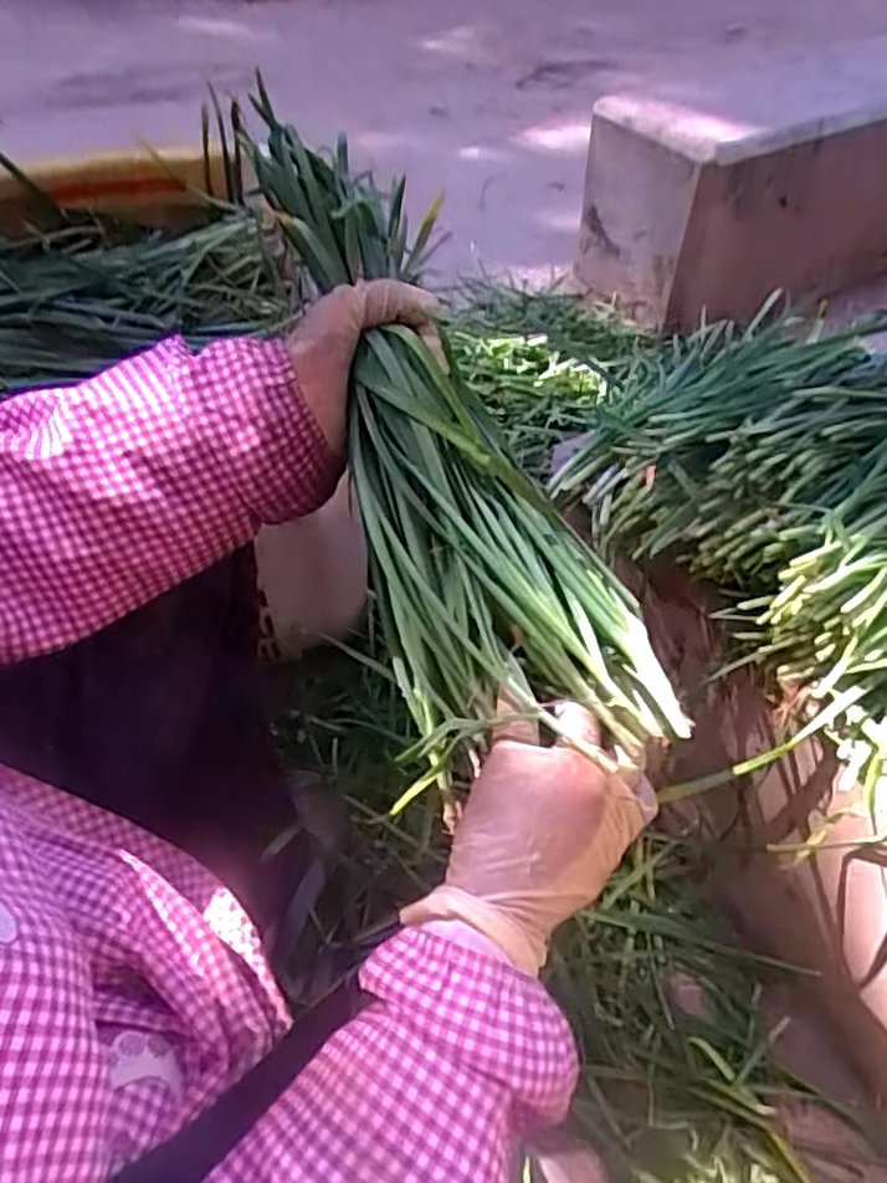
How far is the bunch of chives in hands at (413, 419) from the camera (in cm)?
40.1
